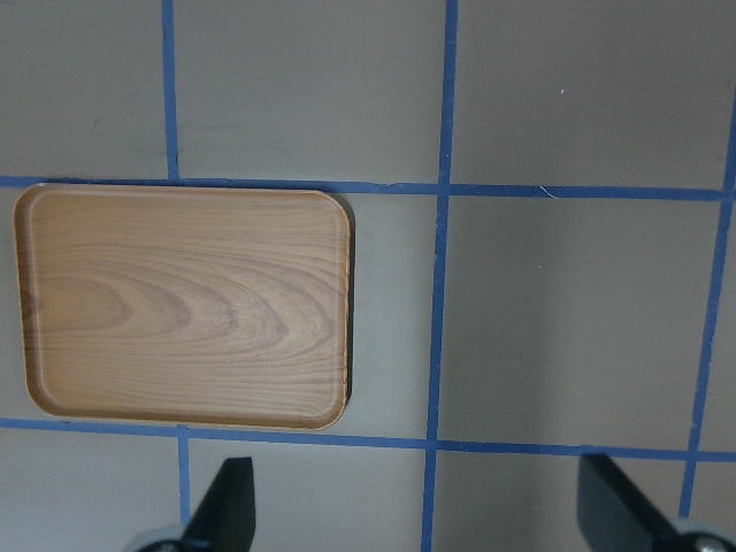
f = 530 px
<question>distance camera the wooden tray at <185, 304></question>
<answer>Approx. 0.495 m</answer>
<question>How far does the camera sit from the spot at <127, 244>?</question>
<answer>Approx. 0.489 m</answer>
<question>Please determine whether the spot at <117, 515> is closer to the camera than the spot at <707, 68>. Reply YES or NO.</question>
<answer>NO</answer>
<question>Tell me the distance from the camera to the spot at <153, 406>.</question>
<answer>Approx. 0.514 m</answer>
<question>How far away does the spot at <641, 321> sit from the point where this was shot?</question>
<answer>Approx. 0.475 m</answer>
